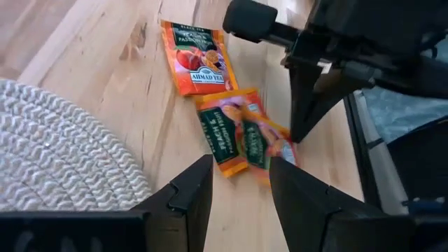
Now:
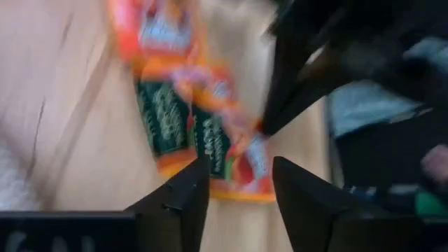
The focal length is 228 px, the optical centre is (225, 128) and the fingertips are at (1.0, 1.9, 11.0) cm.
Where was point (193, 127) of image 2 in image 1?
[241, 138]
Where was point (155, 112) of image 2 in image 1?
[212, 130]
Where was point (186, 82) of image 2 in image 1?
[228, 106]
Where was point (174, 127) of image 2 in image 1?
[227, 141]
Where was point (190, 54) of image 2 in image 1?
[227, 87]
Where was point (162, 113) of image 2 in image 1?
[217, 131]
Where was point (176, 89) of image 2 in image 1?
[223, 112]
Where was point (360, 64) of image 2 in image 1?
[360, 75]
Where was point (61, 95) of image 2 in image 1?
[151, 124]
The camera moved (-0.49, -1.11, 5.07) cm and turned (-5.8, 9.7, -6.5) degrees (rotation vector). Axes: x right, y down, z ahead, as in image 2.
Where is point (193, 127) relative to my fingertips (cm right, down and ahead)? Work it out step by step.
Match in image 1: (241, 138)
Lens distortion: small
With the camera's turn undone = (241, 138) rotated by (5.8, -9.7, 6.5) degrees = (202, 114)
Shift in y = 114 - 127 = -13 px
Pixels from centre = 114 - 128 = -14 px
Depth = (focal length * move down - pixels from centre * move ahead) / shift = (228 * (-1.11) - (-14) * 5.07) / (-13) = (-253.08 - (-70.98)) / (-13) = -182.1 / (-13) = 14.0 cm
Right of the camera = (x - centre x) * depth / focal length = (193 - 225) * 14.0 / 228 = -2.0 cm
Down from the camera = (y - centre y) * depth / focal length = (127 - 128) * 14.0 / 228 = -0.1 cm
Offset = (right, down, depth) - fingertips = (-2.0, -0.1, 14.0) - (1.0, 1.9, 11.0) = (-3.0, -2.0, 3.0) cm
Between the fingers? no
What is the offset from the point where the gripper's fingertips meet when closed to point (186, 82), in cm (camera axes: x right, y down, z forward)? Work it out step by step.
Match in image 1: (228, 106)
Lens distortion: small
With the camera's turn undone = (228, 106) rotated by (5.8, -9.7, 6.5) degrees = (193, 80)
Shift in x = 193 - 186 = 7 px, too small to triangulate
Depth by eye: about 14.0 cm
Right of the camera = (x - centre x) * depth / focal length = (186 - 225) * 14.0 / 228 = -2.4 cm
Down from the camera = (y - centre y) * depth / focal length = (82 - 128) * 14.0 / 228 = -2.8 cm
Offset = (right, down, depth) - fingertips = (-2.4, -2.8, 14.0) - (1.0, 1.9, 11.0) = (-3.4, -4.7, 3.0) cm
Between the fingers? no
